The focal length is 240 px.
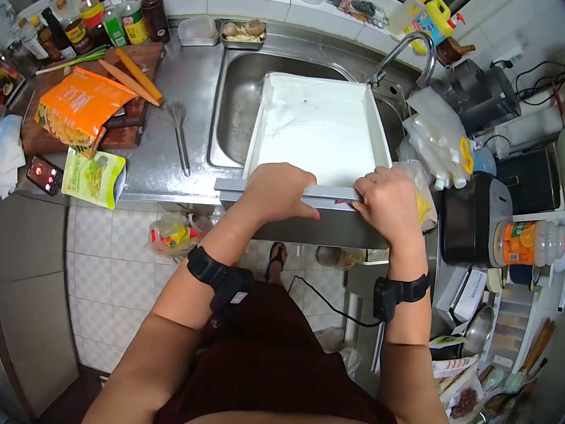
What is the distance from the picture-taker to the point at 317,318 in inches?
54.62

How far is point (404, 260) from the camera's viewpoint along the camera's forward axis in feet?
0.977

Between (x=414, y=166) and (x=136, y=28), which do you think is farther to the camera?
(x=414, y=166)

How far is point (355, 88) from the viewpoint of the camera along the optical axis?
644mm

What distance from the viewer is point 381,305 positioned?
0.966 ft

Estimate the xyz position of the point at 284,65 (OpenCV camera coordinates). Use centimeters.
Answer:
(1.3, -50.8, 72.2)

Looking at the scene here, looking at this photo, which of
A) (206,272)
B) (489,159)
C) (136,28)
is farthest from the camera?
(489,159)

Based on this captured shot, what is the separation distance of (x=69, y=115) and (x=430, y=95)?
1.062 meters

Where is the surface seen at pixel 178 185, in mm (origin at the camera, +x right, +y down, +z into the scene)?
(-243, -63, 518)

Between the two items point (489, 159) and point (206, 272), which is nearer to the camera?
point (206, 272)

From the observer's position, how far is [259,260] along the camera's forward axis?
52.68 inches

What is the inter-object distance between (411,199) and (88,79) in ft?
2.605

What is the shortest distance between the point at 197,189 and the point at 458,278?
2.859 ft

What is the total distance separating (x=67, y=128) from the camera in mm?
380

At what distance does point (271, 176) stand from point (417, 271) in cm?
24.8

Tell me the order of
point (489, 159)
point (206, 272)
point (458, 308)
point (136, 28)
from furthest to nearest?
point (489, 159) > point (458, 308) > point (136, 28) > point (206, 272)

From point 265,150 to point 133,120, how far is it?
1.086ft

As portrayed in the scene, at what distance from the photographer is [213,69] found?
23.10 inches

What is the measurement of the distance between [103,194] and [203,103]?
344 mm

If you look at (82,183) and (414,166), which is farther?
(414,166)

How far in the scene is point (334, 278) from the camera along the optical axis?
1442 millimetres

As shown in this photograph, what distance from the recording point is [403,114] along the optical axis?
71.5cm

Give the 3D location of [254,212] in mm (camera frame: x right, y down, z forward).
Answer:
(-35, 0, 301)
